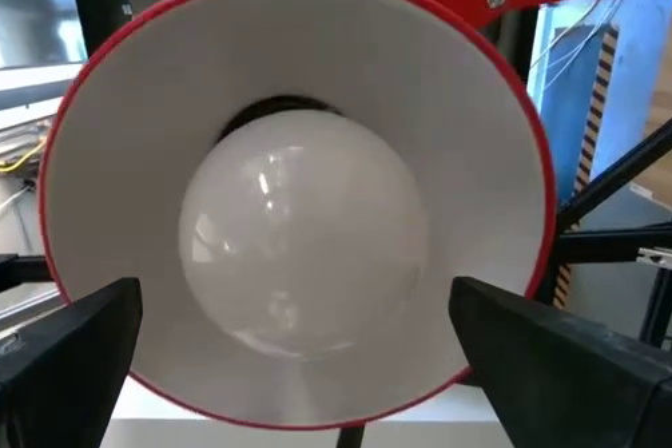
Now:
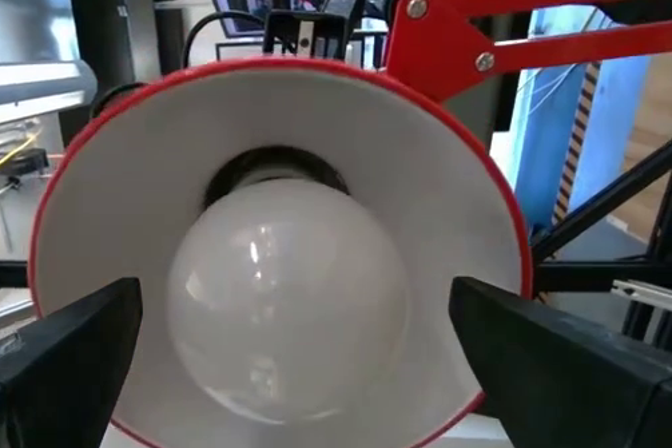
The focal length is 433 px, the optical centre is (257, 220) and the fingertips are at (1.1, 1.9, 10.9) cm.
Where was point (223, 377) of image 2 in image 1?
[244, 315]
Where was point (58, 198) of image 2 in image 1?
[59, 153]
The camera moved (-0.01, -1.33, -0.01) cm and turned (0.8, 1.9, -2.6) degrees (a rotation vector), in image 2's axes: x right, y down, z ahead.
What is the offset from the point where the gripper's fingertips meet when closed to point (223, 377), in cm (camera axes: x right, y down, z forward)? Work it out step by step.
In image 1: (244, 315)
Lens distortion: small
Without the rotation = (244, 315) rotated by (-0.8, -1.9, 2.6) degrees = (225, 321)
Disparity in y = 321 − 377 = -56 px
Pixels from centre = 321 − 220 = 101 px
Depth = (focal length × move down − pixels from centre × move ahead) ÷ disparity = (433 × (-1.33) − 101 × (-0.01)) ÷ (-56) = (-575.89 − (-1.01)) ÷ (-56) = -574.88 ÷ (-56) = 10.3 cm
Right of the camera = (x − centre x) × depth ÷ focal length = (223 − 257) × 10.3 ÷ 433 = -0.8 cm
Down from the camera = (y − centre y) × depth ÷ focal length = (377 − 220) × 10.3 ÷ 433 = 3.7 cm
Offset = (right, down, depth) − fingertips = (-0.8, 3.7, 10.3) − (1.1, 1.9, 10.9) = (-1.9, 1.8, -0.6) cm
If I closed now, would that point be between the fingertips? maybe
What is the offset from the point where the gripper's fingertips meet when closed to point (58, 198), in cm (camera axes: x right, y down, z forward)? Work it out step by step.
In image 1: (59, 153)
Lens distortion: small
Without the rotation = (59, 153) rotated by (-0.8, -1.9, 2.6) degrees = (45, 149)
Disparity in y = 149 − 198 = -49 px
Pixels from centre = 149 − 220 = -71 px
Depth = (focal length × move down − pixels from centre × move ahead) ÷ disparity = (433 × (-1.33) − (-71) × (-0.01)) ÷ (-49) = (-575.89 − 0.71) ÷ (-49) = -576.6 ÷ (-49) = 11.8 cm
Right of the camera = (x − centre x) × depth ÷ focal length = (58 − 257) × 11.8 ÷ 433 = -5.4 cm
Down from the camera = (y − centre y) × depth ÷ focal length = (198 − 220) × 11.8 ÷ 433 = -0.6 cm
Offset = (right, down, depth) − fingertips = (-5.4, -0.6, 11.8) − (1.1, 1.9, 10.9) = (-6.5, -2.5, 0.9) cm
If I closed now, would that point be between the fingertips? no
